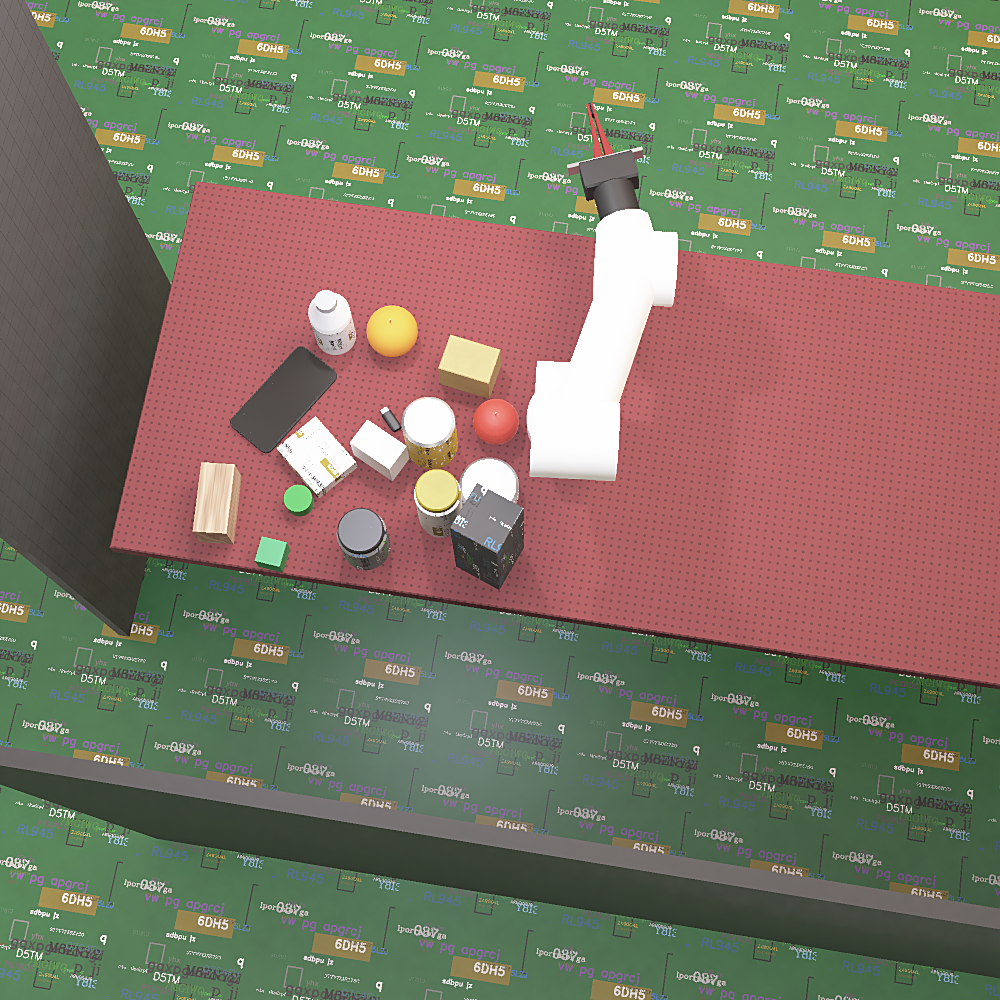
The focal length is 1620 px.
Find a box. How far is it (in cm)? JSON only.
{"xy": [379, 450], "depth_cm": 226.7}
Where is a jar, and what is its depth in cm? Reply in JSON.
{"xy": [437, 502], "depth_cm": 216.3}
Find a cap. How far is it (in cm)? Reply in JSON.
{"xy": [299, 500], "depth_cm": 228.4}
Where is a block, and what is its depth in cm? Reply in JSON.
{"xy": [272, 554], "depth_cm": 225.2}
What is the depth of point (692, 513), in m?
2.298
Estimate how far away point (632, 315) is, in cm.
212.9
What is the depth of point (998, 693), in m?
2.937
